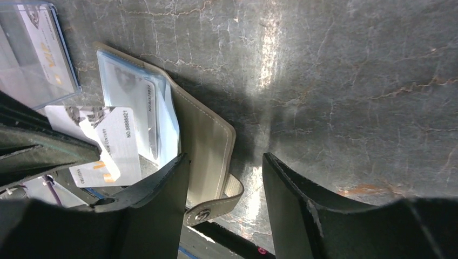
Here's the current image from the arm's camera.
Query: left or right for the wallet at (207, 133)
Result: left
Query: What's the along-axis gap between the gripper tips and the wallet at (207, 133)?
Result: around 0.027 m
